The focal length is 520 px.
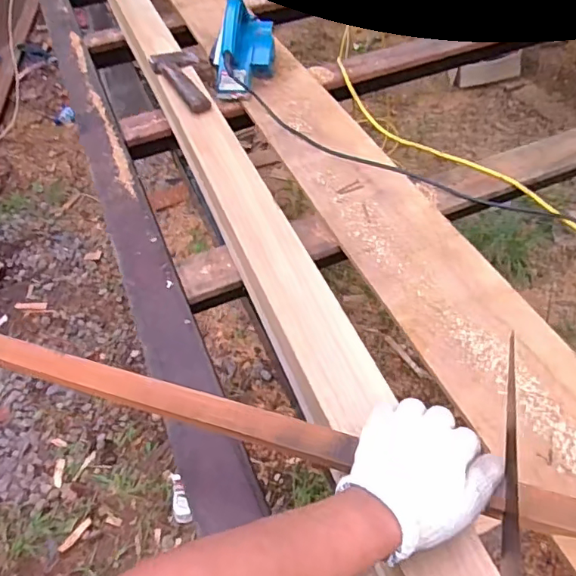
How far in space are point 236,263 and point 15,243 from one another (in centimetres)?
173.3

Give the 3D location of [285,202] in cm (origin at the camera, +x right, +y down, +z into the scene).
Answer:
(-1.1, -36.3, 219.7)

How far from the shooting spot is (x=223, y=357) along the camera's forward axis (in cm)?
173.8

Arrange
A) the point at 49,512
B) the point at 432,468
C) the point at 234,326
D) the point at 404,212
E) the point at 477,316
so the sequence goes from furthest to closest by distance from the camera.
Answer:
the point at 234,326 → the point at 49,512 → the point at 404,212 → the point at 477,316 → the point at 432,468

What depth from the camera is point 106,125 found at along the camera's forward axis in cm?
124.0

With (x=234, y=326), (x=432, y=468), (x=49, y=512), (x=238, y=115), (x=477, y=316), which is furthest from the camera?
(x=234, y=326)

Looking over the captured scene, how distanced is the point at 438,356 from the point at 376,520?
37.8cm

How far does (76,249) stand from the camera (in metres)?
2.19

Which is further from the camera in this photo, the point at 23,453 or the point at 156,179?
the point at 156,179

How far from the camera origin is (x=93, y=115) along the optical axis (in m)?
1.28

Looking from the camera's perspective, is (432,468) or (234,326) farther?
(234,326)

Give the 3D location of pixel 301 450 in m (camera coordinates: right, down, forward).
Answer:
(0.013, 0.161, 0.513)

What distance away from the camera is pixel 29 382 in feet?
5.56

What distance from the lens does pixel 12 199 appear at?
247.1cm

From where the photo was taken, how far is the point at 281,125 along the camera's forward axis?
1.15 meters

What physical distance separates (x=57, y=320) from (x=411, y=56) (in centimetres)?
149.3

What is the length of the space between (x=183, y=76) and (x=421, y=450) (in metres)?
0.90

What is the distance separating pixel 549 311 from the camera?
1.78 metres

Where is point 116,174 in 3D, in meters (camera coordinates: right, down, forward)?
(-0.373, -0.247, 1.128)

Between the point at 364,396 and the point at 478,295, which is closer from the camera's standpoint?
the point at 364,396

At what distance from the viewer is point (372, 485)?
0.43 meters

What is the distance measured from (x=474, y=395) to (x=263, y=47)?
97.6cm

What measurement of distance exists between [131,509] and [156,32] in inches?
47.72
